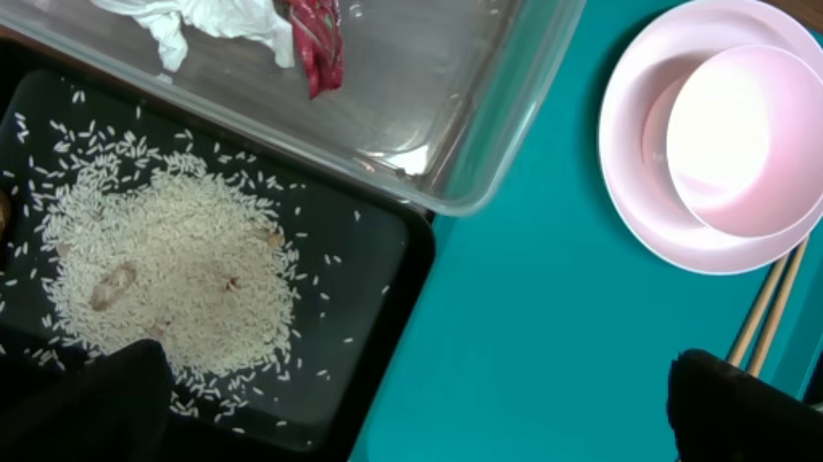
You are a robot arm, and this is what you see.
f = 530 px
Input: sideways offset the pink bowl near (754, 119) vs gripper
Give it in cm. Round it. Write numbers in words.
Output: twenty-three centimetres right
Input: Approach-axis distance from fingertips to the plate near (715, 23), please. Give it in cm. Round it. Write numbers in words.
Output: twenty-nine centimetres
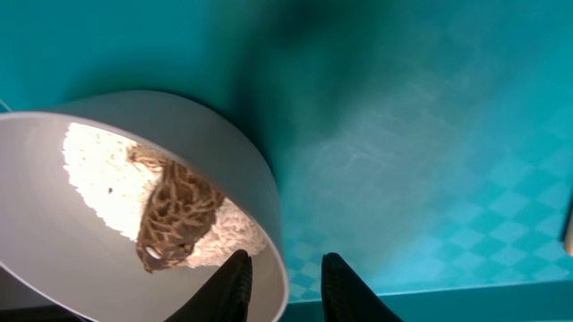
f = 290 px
Input: sideways offset the bowl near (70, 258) vs gripper
Give it in cm. Round it. Write numbers in words.
Output: ten centimetres left
Input: Approach-axis distance from fingertips to the bowl, please. Give it in cm. Round it. Write numbers in words.
Output: three centimetres
